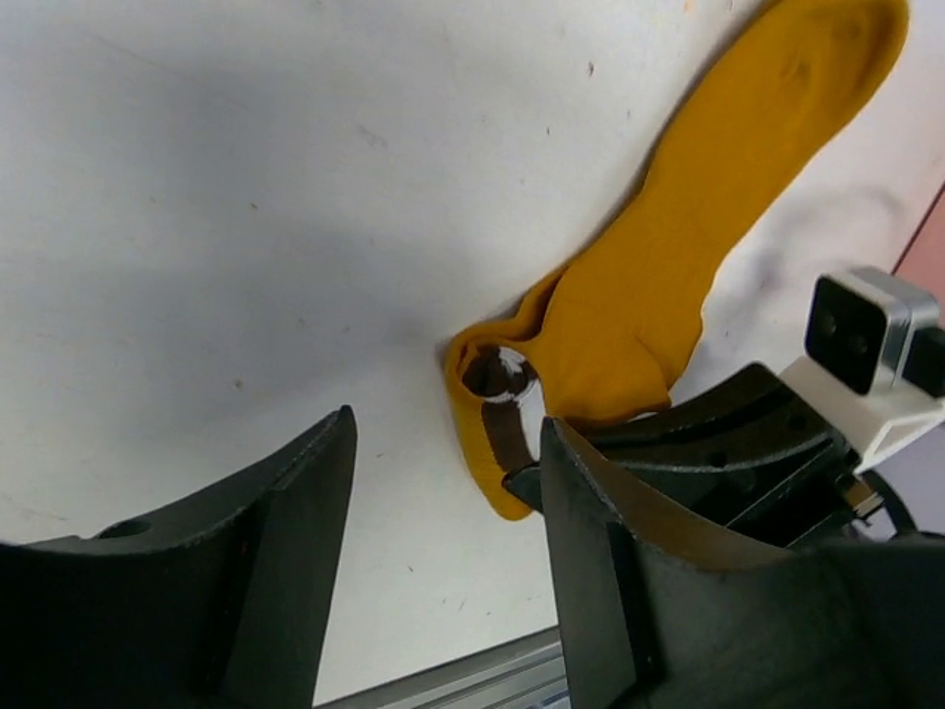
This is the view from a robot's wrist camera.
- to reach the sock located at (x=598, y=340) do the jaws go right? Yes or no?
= yes
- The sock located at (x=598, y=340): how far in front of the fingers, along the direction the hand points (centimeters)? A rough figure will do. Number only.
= 7
